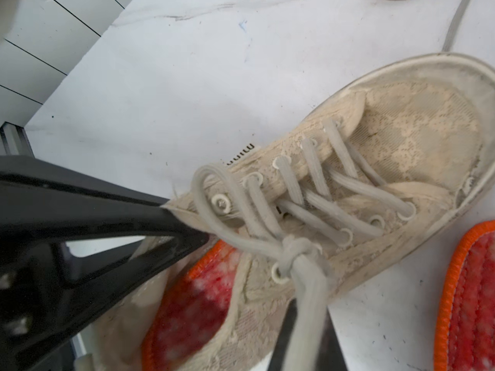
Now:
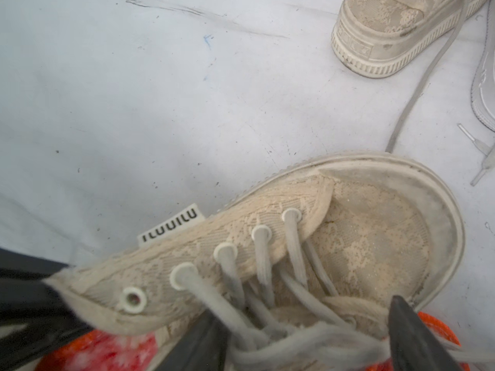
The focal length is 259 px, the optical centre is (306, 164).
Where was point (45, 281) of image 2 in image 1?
moved
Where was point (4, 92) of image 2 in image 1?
[111, 120]
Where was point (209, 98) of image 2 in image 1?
[252, 75]
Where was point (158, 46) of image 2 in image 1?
[205, 47]
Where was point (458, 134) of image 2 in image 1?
out of view
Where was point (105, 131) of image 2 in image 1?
[179, 128]
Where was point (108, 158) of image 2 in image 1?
[185, 148]
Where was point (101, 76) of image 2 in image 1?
[169, 86]
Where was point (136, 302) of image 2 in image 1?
moved
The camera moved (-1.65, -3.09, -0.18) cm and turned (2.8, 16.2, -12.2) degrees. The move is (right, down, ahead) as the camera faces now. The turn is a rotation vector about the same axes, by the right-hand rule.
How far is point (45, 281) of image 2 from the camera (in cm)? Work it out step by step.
Match in image 1: it moved, so can't triangulate
Estimated depth ~ 8.6 cm
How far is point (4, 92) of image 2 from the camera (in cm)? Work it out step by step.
Match in image 1: (111, 120)
Lens distortion: small
Corrected for the turn = (111, 120) rotated by (-2.8, -16.2, 12.2) degrees = (-16, 59)
Disparity in y = 59 - 92 = -33 px
Pixels from centre = 59 - 164 = -105 px
Depth = (focal length * move down - pixels from centre * move ahead) / disparity = (259 * (-3.09) - (-105) * (-0.18)) / (-33) = (-800.31 - 18.9) / (-33) = -819.21 / (-33) = 24.8 cm
